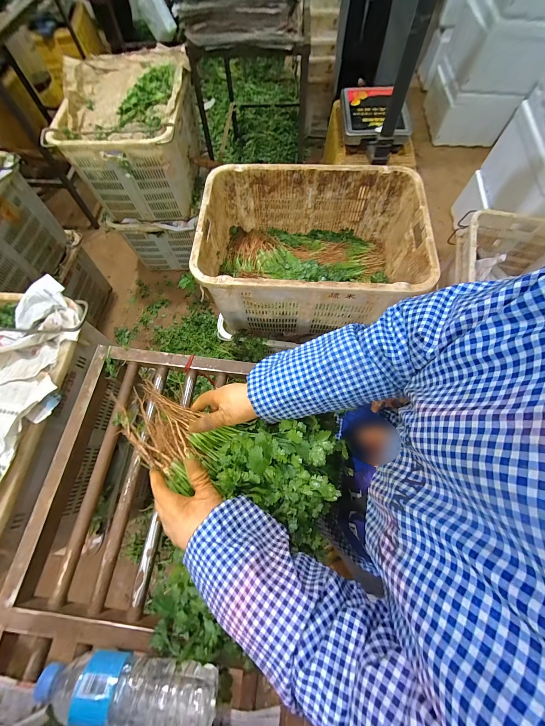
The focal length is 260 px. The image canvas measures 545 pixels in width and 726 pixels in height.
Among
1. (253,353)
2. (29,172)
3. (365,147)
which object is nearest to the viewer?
(253,353)

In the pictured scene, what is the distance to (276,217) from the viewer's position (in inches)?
40.12

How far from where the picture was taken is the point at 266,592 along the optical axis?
0.891 feet

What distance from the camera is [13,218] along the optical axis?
3.226ft

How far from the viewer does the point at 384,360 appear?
0.329m

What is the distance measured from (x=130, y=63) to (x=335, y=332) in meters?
1.673

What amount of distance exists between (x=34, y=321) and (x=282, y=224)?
0.872m

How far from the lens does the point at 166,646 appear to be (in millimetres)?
352

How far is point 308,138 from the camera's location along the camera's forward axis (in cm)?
206.3

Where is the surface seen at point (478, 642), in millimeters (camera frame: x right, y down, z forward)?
(116, 158, 148)

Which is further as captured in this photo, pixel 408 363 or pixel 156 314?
pixel 156 314

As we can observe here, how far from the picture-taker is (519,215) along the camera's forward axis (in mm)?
1172

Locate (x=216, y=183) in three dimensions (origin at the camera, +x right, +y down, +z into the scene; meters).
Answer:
(-0.184, -0.596, 0.871)

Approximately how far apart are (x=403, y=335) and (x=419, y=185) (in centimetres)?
76.8

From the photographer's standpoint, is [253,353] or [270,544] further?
[253,353]

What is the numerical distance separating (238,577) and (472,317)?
0.356 meters

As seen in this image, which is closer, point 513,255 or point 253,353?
point 253,353

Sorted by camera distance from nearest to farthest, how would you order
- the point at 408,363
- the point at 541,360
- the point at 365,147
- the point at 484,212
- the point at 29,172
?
the point at 541,360
the point at 408,363
the point at 484,212
the point at 365,147
the point at 29,172

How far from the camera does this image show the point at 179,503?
0.355 m

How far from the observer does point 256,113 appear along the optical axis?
1875 millimetres

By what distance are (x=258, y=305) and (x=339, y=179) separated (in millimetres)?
501

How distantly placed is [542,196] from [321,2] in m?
1.654

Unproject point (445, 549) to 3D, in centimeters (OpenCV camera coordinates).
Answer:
(12.2, 13.1, 18.5)
